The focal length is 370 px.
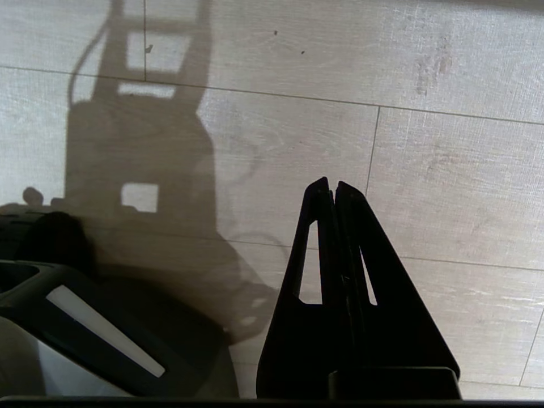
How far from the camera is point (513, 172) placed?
0.44 meters

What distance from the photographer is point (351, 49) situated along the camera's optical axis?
1.390 feet

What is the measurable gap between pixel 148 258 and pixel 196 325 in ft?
0.38

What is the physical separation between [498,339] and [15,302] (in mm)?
591

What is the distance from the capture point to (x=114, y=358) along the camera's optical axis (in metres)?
0.30

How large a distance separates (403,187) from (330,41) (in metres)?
0.20

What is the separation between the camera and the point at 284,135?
46.0 cm

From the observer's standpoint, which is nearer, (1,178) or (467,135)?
(467,135)

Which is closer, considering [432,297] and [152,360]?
[152,360]

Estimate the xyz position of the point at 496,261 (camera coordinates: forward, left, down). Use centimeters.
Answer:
(47.9, -31.2, 8.0)

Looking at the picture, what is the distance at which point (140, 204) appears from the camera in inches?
19.85

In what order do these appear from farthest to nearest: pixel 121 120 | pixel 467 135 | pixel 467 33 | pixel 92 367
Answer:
pixel 121 120 > pixel 467 135 > pixel 467 33 > pixel 92 367

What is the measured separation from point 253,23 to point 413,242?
343 mm

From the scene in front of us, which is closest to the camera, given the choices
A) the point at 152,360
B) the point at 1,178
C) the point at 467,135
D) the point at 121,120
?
the point at 152,360

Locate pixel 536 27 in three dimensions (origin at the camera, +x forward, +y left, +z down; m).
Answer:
(0.395, -0.308, -0.206)

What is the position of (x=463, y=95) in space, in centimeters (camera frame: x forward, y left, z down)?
(42.3, -23.3, -13.2)

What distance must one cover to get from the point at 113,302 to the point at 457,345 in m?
0.48

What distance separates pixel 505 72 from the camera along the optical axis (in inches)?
16.19

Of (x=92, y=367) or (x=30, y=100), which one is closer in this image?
(x=92, y=367)

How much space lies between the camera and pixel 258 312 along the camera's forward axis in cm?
53.6

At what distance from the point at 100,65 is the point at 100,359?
34.1cm

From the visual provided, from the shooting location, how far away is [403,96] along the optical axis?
1.414ft

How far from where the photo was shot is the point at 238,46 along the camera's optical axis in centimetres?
43.6
